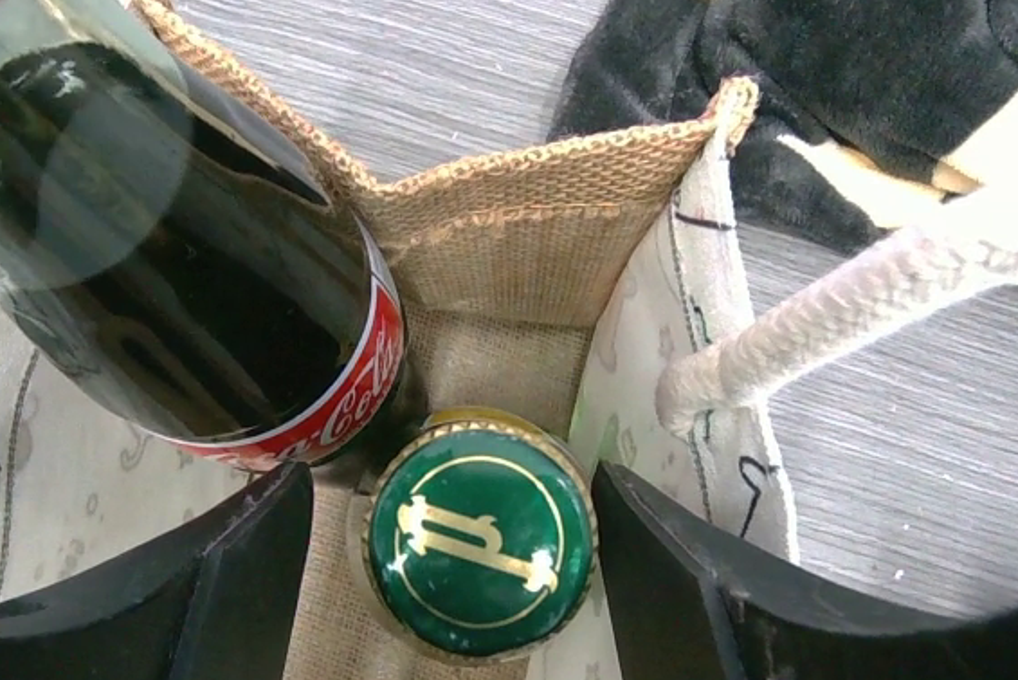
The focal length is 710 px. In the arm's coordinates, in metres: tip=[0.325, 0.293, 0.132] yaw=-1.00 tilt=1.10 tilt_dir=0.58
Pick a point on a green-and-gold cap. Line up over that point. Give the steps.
Green-and-gold cap: at (480, 540)
Where the gripper would land: (450, 478)
Gap right in the image: about 0.006 m
Gap up in the image: about -0.015 m
Image right, in the arm's axes = (cos(yaw), sin(yaw)) = (cos(-1.00), sin(-1.00)) = (0.540, -0.841)
Image up, in the arm's axes = (-sin(yaw), cos(yaw)) = (0.841, 0.540)
Move = gap right * image right + gap up * image up = 0.006 * (0.540, -0.841) + (-0.015) * (0.841, 0.540) = (-0.009, -0.013) m
New position = tip + move = (0.325, 0.293) + (-0.009, -0.013) = (0.316, 0.280) m
Length of the move = sqrt((-0.009)^2 + (-0.013)^2) = 0.016 m
Lined up before moving (within 0.02 m)? 0.016 < 0.02, so yes
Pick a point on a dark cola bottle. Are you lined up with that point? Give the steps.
Dark cola bottle: at (148, 228)
Where the gripper would land: (450, 478)
Gap right in the image: about -0.029 m
Gap up in the image: about 0.018 m
Image right, in the arm's axes = (cos(yaw), sin(yaw)) = (cos(-1.00), sin(-1.00)) = (0.540, -0.841)
Image up, in the arm's axes = (-sin(yaw), cos(yaw)) = (0.841, 0.540)
Move = gap right * image right + gap up * image up = -0.029 * (0.540, -0.841) + 0.018 * (0.841, 0.540) = (-0.001, 0.034) m
New position = tip + move = (0.325, 0.293) + (-0.001, 0.034) = (0.324, 0.327) m
Length of the move = sqrt((-0.001)^2 + 0.034^2) = 0.034 m
Lined up (within 0.02 m)? 0.034 >= 0.02, so no
